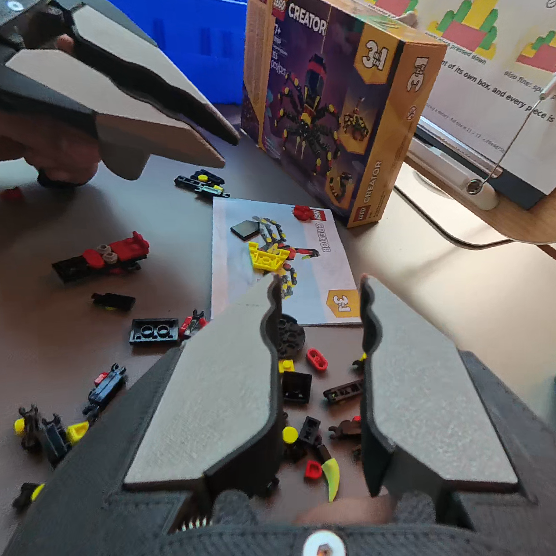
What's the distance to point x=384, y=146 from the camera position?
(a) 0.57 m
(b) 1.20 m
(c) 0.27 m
c
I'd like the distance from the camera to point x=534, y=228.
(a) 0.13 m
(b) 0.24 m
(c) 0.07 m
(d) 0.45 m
b
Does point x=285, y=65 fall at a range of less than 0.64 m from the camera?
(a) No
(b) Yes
b
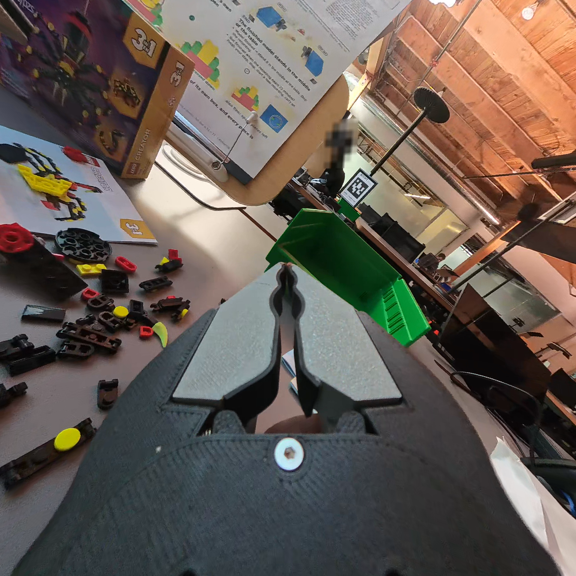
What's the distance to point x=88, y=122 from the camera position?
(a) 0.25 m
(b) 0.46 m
a
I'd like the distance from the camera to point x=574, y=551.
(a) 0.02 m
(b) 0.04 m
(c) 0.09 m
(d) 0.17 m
d
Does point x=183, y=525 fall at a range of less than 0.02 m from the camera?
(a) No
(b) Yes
a
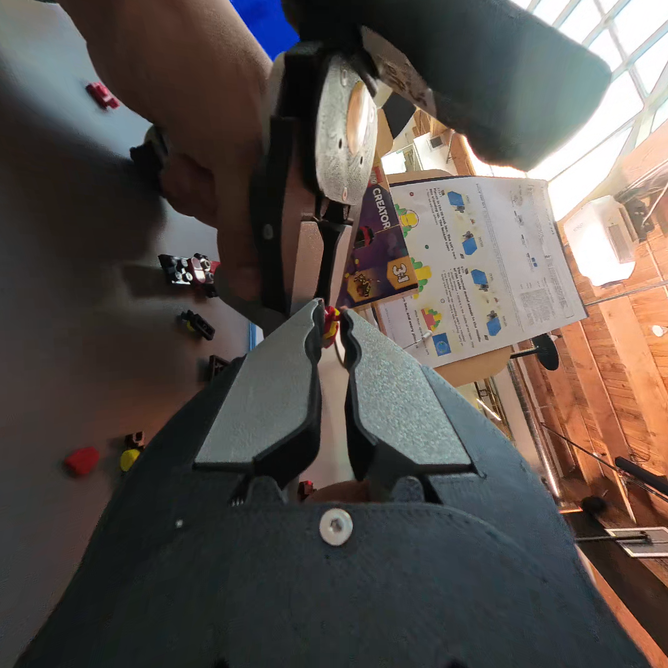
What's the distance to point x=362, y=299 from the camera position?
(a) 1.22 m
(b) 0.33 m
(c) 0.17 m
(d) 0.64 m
b
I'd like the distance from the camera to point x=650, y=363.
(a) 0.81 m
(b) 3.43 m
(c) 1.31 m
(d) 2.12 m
b
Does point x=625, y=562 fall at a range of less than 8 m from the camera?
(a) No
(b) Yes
b
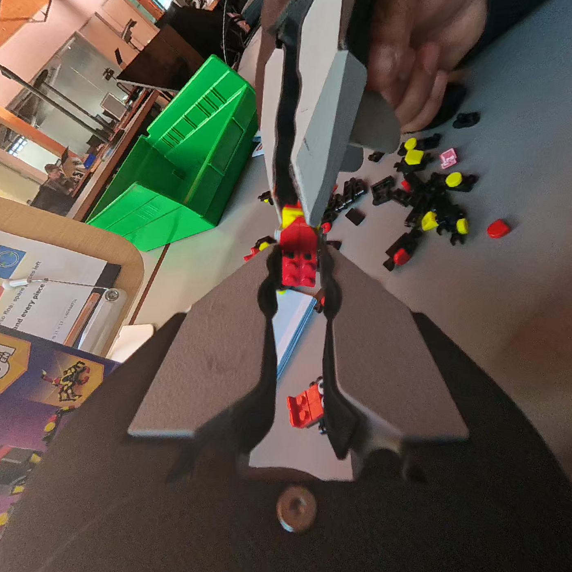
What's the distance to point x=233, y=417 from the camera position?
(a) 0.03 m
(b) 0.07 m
b
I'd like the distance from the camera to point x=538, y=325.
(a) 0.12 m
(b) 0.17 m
a
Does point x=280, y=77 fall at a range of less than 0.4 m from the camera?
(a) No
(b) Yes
b
